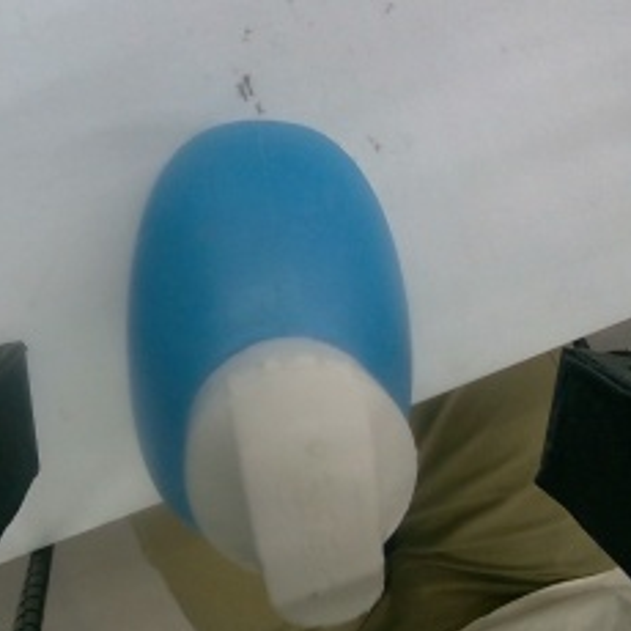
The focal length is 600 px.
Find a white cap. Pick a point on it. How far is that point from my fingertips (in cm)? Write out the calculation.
Where the fingertips would meet: pixel (279, 369), depth ≈ 11.4 cm
White cap: pixel (303, 454), depth ≈ 7.5 cm
Forward = object depth − fingertip depth = 7.5 − 11.4 = -3.9 cm
Right of the fingertips ≈ 0.0 cm
Down from the fingertips ≈ 0.8 cm
Total distance = √(forward² + right² + down²) = √((-3.9)² + 0.0² + 0.8²) = 4.0 cm
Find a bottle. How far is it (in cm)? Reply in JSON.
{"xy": [270, 319], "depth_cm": 9.1}
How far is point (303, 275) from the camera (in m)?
0.095
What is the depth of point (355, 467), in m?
0.076
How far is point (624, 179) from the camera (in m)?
0.266
